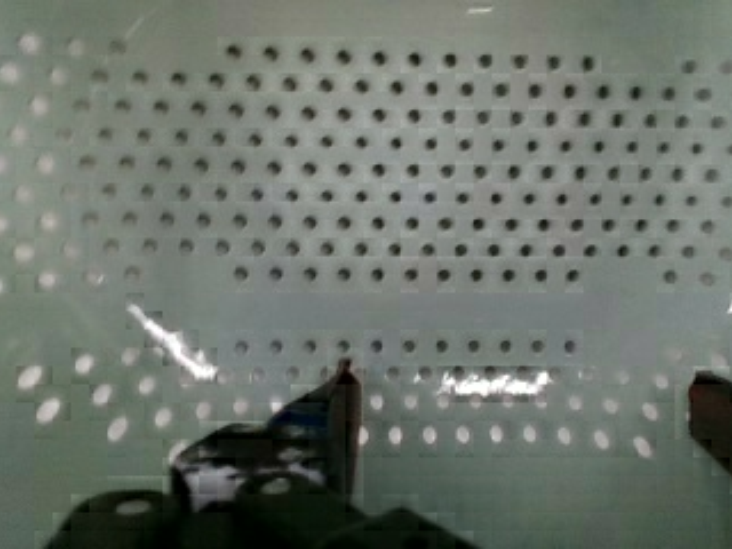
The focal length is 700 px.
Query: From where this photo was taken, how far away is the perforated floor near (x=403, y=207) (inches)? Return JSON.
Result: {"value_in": 7.1}
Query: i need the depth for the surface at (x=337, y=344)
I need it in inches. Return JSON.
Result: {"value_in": 7.1}
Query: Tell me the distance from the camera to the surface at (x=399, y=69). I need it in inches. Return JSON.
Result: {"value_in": 7.1}
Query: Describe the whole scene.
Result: A pale, grey-green surface with many rows of small round holes fills most of the view, with bright glare in places. Dark gripper parts reach in from the bottom and from the right edge.
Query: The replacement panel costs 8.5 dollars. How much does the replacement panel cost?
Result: 8.5 dollars
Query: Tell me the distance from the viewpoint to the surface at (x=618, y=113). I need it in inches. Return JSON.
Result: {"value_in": 7.1}
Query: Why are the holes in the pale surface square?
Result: The holes aren't square; they look round.
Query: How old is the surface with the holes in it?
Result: The photo can't show how old it is.
